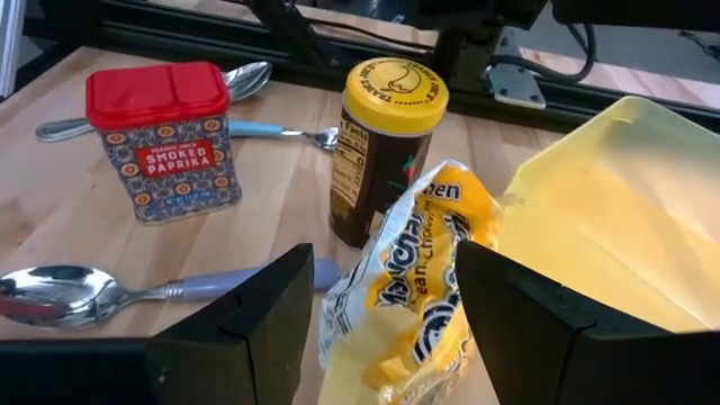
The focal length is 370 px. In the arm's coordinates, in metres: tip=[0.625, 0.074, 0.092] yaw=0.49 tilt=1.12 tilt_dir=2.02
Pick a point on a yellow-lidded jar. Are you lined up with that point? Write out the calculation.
Yellow-lidded jar: at (378, 146)
Where the gripper would land if lowered vertically: (386, 291)
Error right in the picture: about 0.000 m
Error up in the picture: about 0.076 m
Picture right, in the arm's axes = (cos(yaw), sin(yaw)) = (cos(0.49), sin(0.49)) = (0.882, 0.471)
Picture up, in the arm's axes = (-sin(yaw), cos(yaw)) = (-0.471, 0.882)
Move = error right * picture right + error up * picture up = 0.000 * (0.882, 0.471) + 0.076 * (-0.471, 0.882) = (-0.036, 0.067) m
New position = tip + move = (0.625, 0.074) + (-0.036, 0.067) = (0.589, 0.141) m
Length of the move = sqrt((-0.036)^2 + 0.067^2) = 0.076 m
Lined up (within 0.02 m)? 0.076 >= 0.02, so no
